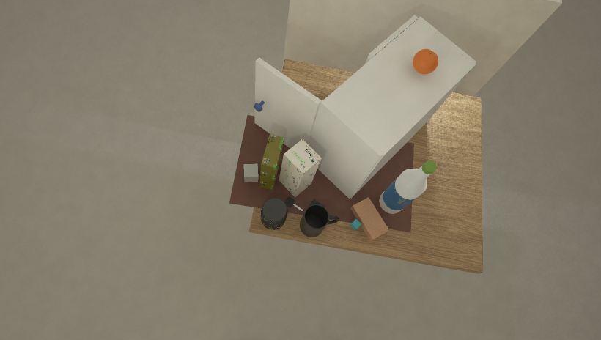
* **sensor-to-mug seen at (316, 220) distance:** 1.22 m
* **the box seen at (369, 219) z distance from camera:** 1.22 m
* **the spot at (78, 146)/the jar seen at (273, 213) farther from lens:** the spot at (78, 146)
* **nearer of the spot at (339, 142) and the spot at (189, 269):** the spot at (339, 142)
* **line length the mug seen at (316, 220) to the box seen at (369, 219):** 0.16 m
